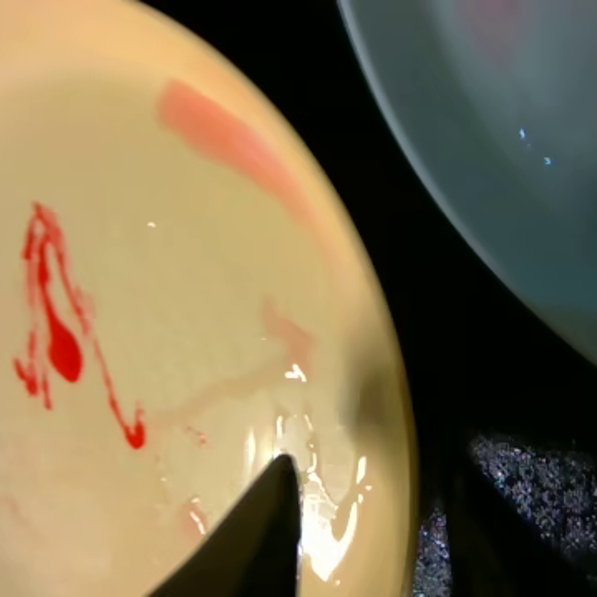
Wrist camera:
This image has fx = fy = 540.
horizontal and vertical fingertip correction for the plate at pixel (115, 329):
left by 2 inches and up by 1 inch
